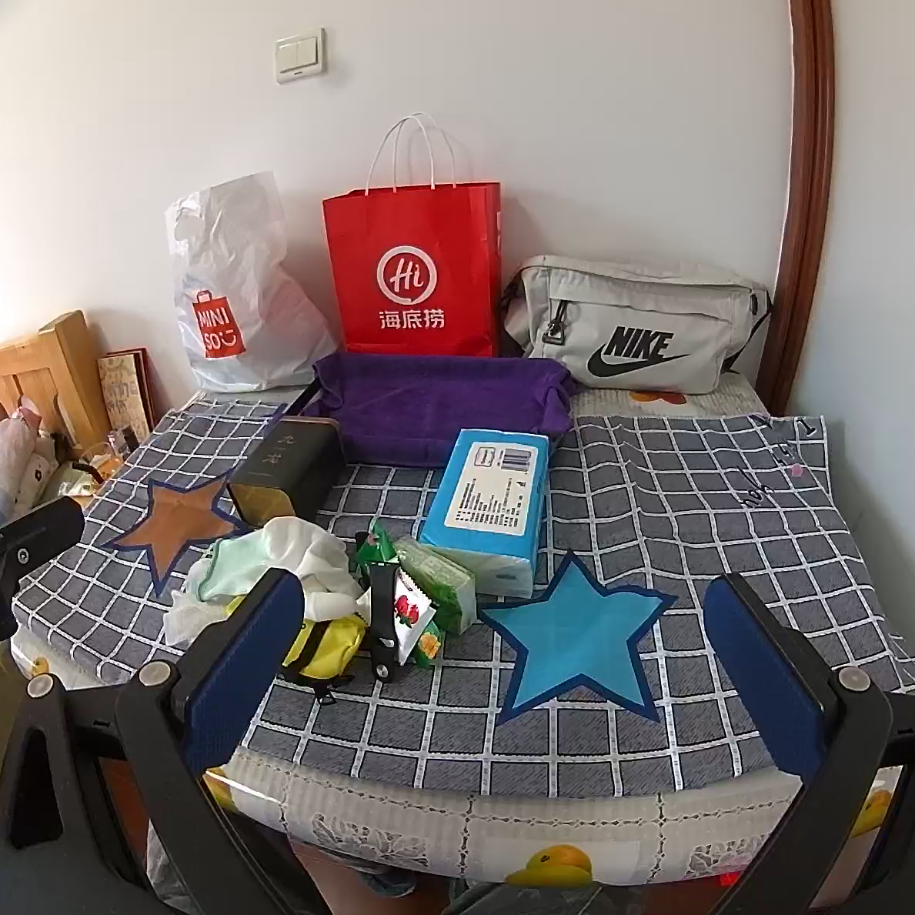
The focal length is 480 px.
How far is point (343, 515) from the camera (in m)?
0.46
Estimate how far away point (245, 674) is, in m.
0.07
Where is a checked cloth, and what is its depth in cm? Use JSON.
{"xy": [685, 499], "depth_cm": 46.7}
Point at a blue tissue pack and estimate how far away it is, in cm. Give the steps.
Location: (493, 499)
Opposite edges: (432, 504), (541, 518)
Span in the image = sqrt((541 - 432)^2 + (518 - 504)^2) = 110 px
Physical span: about 9.1 cm
Depth = focal length * physical span / span in the image = 480 * 9.1 / 110 = 39.7 cm
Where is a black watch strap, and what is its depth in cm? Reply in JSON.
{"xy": [382, 618], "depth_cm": 32.0}
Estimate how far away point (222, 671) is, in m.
0.07
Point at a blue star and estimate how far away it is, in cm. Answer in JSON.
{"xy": [573, 642], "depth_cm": 33.5}
